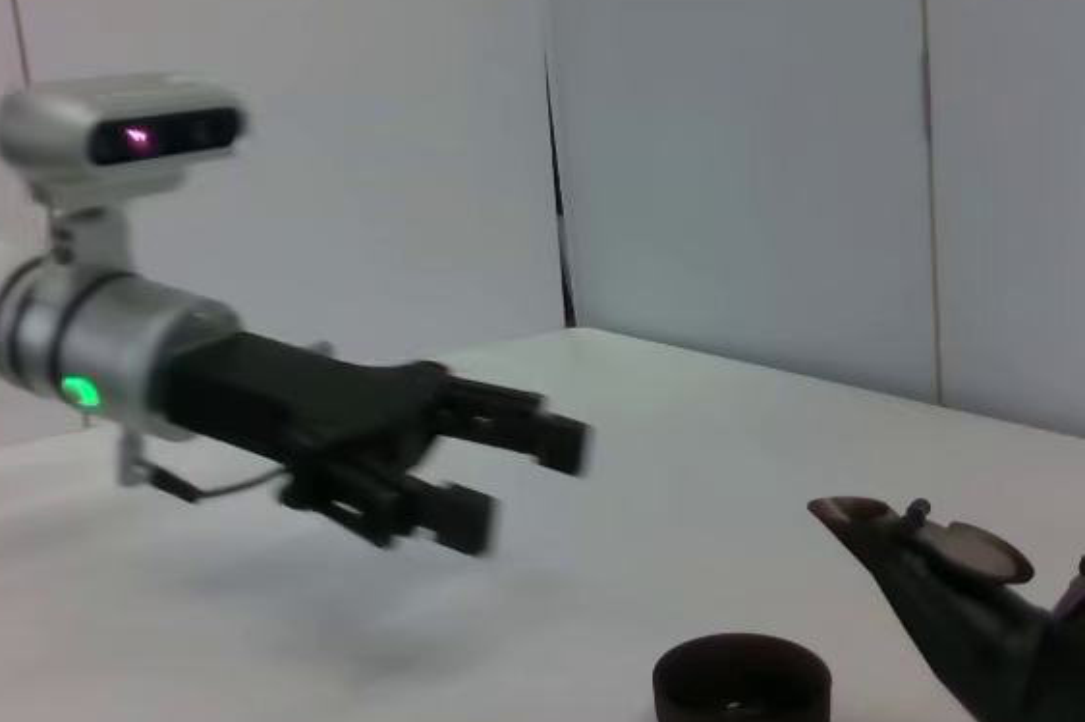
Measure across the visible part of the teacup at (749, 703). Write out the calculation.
Actual size ~ 5.1 cm
Endpoints: (655, 703), (831, 703)
Apparent size = 831 - 655 = 176 px
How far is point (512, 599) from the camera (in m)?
0.48
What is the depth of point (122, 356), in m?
0.44
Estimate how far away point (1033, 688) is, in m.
0.30
